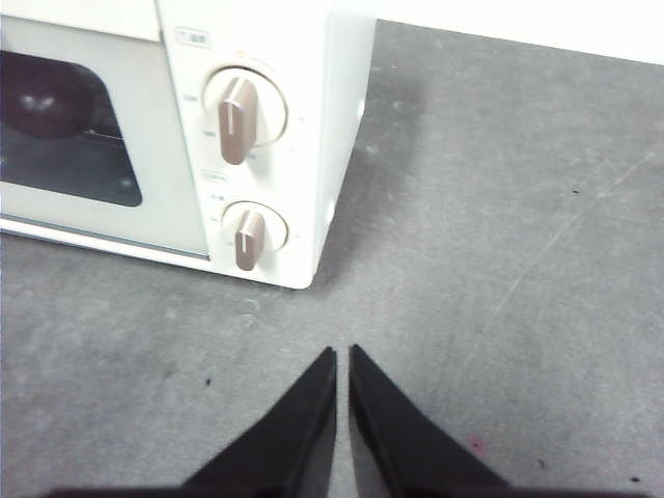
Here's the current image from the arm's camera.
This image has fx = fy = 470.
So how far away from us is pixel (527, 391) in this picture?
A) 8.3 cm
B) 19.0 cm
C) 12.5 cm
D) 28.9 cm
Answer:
D
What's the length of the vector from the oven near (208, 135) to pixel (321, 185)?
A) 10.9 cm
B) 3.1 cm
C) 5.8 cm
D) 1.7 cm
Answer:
C
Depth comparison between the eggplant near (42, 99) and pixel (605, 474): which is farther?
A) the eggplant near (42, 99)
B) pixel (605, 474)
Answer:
B
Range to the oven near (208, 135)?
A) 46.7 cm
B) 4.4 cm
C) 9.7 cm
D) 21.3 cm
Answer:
D
